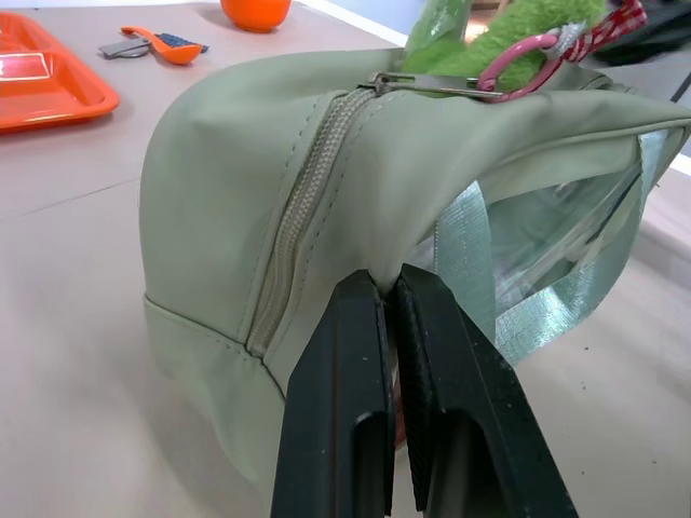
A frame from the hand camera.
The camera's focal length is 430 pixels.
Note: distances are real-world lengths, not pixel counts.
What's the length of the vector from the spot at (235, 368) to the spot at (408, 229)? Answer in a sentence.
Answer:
As the crow flies, the spot at (235, 368) to the spot at (408, 229) is 7.8 centimetres.
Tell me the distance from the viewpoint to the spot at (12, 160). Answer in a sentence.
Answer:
From the lens, the spot at (12, 160) is about 30.4 centimetres away.
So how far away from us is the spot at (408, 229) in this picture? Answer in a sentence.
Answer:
In this image, the depth of the spot at (408, 229) is roughly 9.1 centimetres.
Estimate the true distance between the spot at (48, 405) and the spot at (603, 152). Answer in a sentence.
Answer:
In the real scene, the spot at (48, 405) and the spot at (603, 152) are separated by 24.1 centimetres, point to point.
